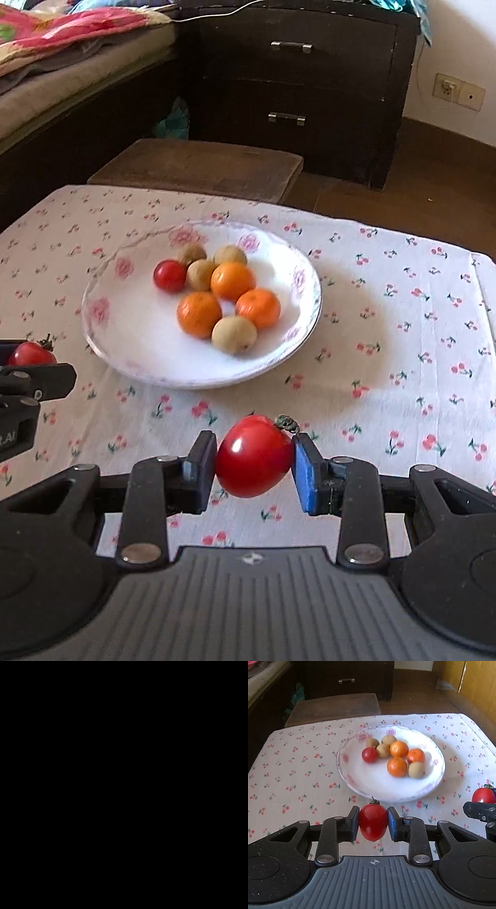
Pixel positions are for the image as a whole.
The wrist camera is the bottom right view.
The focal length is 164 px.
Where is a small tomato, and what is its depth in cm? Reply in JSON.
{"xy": [369, 755], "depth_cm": 28.2}
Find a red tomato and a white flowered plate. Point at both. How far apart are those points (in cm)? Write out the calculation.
Red tomato: pixel (373, 825), depth: about 13.6 cm
White flowered plate: pixel (353, 778), depth: about 26.2 cm
Offset in the image plane: about 4.9 cm
Depth offset = 26.2 - 13.6 = 12.6 cm
Straight-line distance = sqrt(offset in the image plane^2 + depth offset^2) = sqrt(4.9^2 + 12.6^2) = 13.5 cm
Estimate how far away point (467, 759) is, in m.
0.31
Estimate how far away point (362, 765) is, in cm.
29.1
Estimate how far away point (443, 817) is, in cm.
23.2
